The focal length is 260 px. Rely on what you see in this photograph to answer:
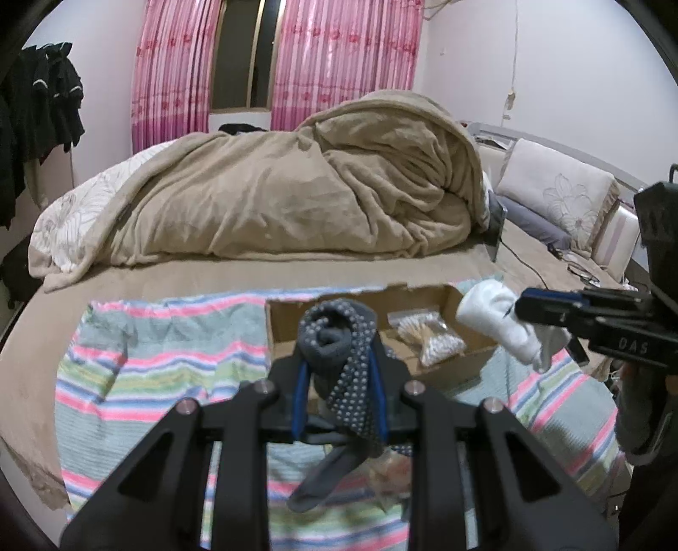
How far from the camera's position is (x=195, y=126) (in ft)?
6.82

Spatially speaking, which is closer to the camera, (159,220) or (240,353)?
(240,353)

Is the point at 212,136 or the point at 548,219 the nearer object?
the point at 212,136

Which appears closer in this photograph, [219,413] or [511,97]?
[219,413]

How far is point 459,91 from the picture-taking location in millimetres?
1840

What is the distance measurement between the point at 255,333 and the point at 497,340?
0.27 meters

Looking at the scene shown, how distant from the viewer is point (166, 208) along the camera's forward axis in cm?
42.7

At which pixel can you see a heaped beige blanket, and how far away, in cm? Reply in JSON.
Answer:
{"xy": [297, 190], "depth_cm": 49.7}

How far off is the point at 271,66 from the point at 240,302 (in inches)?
112.95

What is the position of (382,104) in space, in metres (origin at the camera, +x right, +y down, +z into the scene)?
(0.098, -0.372, 0.479)

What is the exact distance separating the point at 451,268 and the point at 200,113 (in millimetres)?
2739

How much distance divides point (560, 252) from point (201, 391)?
1.27 meters

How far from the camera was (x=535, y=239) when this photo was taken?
94.4cm

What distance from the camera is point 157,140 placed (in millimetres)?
1999

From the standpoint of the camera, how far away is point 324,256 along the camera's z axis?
54.4 cm

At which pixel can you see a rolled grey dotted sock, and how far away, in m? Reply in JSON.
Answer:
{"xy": [335, 335], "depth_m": 0.107}

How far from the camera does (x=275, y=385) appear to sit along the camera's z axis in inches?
3.15

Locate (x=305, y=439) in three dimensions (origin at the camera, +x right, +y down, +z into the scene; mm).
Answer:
(-15, 79, 105)

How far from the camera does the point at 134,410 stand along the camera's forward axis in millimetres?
193

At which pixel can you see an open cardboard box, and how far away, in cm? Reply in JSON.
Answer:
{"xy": [475, 365], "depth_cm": 25.6}
